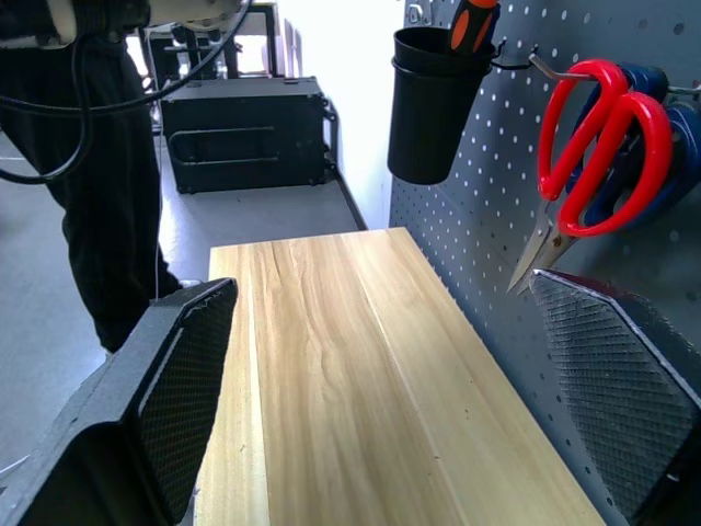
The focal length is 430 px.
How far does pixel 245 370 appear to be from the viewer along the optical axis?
0.442 metres

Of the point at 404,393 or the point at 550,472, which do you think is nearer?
the point at 550,472

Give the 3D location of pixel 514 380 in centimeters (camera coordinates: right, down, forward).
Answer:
(17.2, 12.3, 43.4)

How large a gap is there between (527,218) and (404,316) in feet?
0.607

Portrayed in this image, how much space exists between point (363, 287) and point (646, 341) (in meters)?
0.488

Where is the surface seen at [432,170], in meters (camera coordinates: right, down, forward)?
(0.083, -0.085, 0.410)

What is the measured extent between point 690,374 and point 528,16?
375mm

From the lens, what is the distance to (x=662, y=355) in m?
0.064

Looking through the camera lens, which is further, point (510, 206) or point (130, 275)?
point (130, 275)

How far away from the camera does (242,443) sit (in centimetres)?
37.4

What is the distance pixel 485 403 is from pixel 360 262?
0.863 ft

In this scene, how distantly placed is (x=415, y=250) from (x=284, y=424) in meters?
0.332

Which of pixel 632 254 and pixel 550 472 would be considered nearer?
pixel 632 254

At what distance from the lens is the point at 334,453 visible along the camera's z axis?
1.194 feet

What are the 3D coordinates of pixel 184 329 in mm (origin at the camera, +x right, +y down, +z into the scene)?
(-27, 12, 72)

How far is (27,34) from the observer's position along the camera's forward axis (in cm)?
24.6

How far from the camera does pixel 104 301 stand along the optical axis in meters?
1.072

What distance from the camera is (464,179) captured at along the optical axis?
19.80 inches

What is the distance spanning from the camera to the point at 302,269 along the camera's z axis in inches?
23.30

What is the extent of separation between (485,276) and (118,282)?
3.053 feet

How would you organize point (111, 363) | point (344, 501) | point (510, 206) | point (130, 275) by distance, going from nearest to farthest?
point (111, 363)
point (344, 501)
point (510, 206)
point (130, 275)

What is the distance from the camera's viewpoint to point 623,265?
0.281 m

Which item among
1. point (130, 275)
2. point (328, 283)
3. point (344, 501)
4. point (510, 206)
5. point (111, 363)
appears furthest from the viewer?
point (130, 275)
